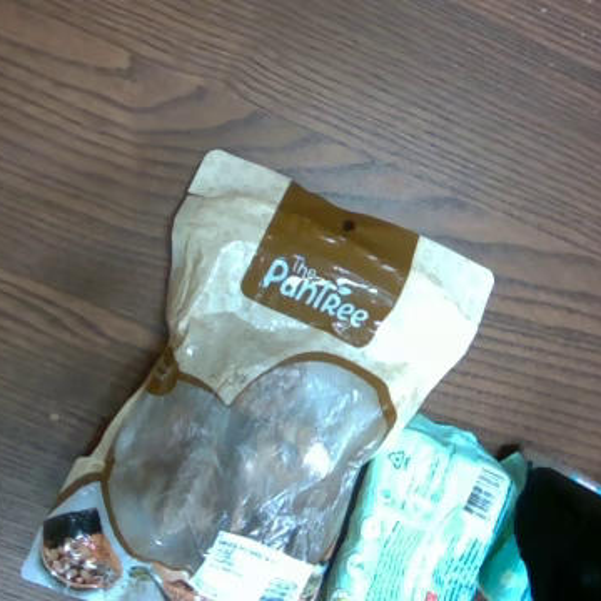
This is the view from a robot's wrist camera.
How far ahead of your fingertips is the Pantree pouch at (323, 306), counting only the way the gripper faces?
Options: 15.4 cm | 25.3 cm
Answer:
15.4 cm
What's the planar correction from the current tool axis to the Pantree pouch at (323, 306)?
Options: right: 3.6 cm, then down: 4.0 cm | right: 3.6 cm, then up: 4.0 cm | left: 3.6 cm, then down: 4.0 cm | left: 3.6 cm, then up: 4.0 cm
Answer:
right: 3.6 cm, then down: 4.0 cm
